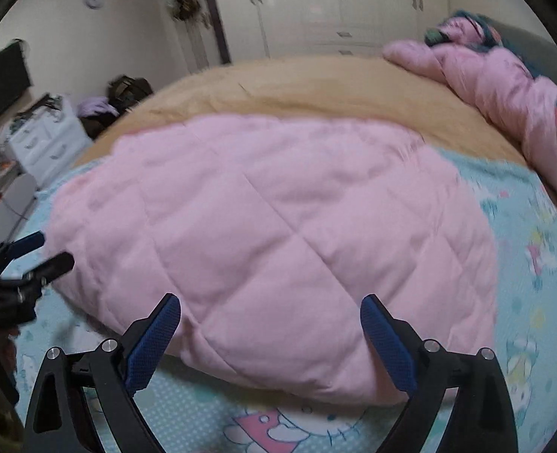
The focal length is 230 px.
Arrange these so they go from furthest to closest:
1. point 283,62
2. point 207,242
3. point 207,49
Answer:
point 207,49
point 283,62
point 207,242

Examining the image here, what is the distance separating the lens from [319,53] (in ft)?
5.928

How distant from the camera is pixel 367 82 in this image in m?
0.658

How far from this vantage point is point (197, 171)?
0.173 metres

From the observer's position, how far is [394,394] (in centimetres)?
8.7

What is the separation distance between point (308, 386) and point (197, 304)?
0.250 ft

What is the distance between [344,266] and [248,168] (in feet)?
0.328

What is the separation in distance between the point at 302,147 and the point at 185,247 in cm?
12.4

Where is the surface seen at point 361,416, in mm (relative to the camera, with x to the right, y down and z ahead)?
(63, 138, 118)

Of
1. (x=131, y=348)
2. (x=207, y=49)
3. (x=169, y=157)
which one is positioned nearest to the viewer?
(x=131, y=348)

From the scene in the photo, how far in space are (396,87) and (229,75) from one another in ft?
2.650

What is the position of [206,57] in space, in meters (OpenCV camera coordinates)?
(-0.859, -2.105, 2.182)

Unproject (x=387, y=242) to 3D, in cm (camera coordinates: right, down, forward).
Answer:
(6.4, 0.9, 12.5)

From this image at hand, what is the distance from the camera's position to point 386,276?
0.383 ft

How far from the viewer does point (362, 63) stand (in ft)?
3.096

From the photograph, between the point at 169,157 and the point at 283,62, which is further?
the point at 283,62

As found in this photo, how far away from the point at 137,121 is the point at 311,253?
89.1 cm

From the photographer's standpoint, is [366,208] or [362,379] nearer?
[362,379]

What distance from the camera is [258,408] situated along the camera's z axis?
0.134 m

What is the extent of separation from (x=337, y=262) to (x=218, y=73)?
136.4cm

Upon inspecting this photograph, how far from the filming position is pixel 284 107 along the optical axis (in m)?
0.501

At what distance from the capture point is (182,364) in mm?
162

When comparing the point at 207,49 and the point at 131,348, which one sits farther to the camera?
the point at 207,49
